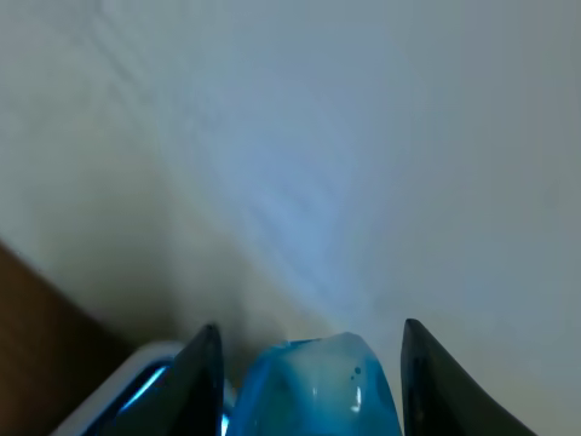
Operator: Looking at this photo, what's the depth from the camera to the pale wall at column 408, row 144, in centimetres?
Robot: 17.2 centimetres.
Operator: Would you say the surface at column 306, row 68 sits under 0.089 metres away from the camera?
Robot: Nope.
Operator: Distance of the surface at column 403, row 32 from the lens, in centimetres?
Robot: 15.3 centimetres.
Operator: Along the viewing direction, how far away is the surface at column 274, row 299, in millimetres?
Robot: 224 millimetres.
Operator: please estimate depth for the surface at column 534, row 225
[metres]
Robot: 0.178 metres.
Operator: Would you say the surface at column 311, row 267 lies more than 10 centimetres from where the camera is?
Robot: Yep.
